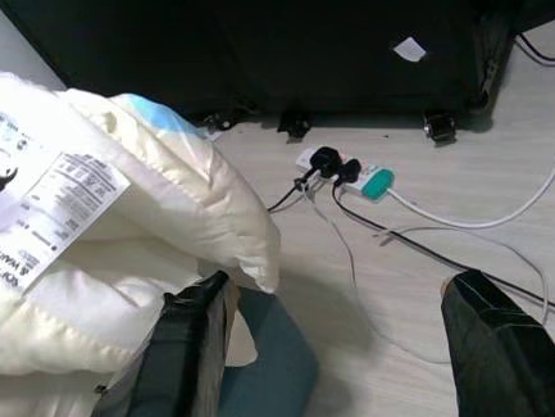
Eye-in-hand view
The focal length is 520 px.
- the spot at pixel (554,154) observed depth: 76 cm
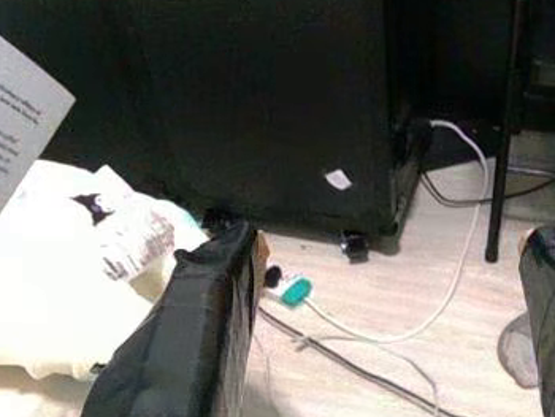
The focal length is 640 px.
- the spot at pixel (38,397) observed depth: 52 cm
